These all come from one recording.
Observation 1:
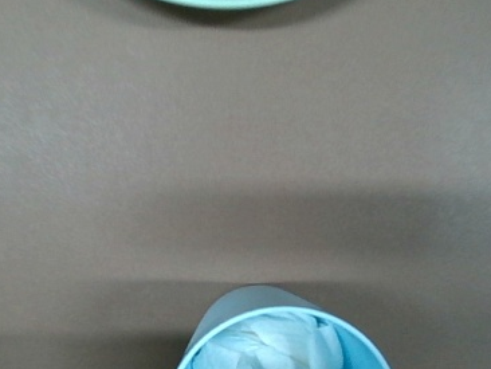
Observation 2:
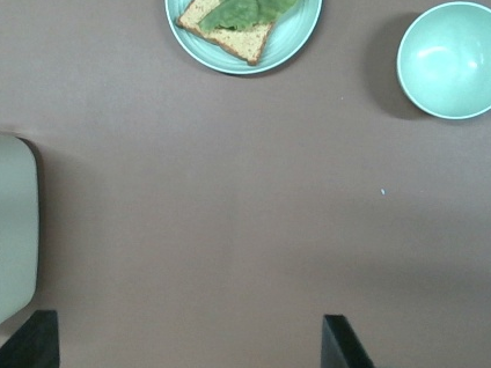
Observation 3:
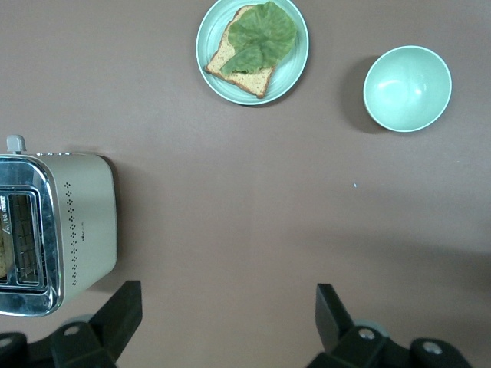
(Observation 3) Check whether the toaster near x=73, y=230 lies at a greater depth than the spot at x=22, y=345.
Yes
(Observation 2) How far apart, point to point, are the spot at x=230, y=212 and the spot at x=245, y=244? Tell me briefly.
Around 4.9 cm, point to point.
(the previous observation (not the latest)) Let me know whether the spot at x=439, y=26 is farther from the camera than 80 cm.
No
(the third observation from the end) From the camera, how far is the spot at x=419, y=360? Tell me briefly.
The camera is 25.3 cm from the spot at x=419, y=360.
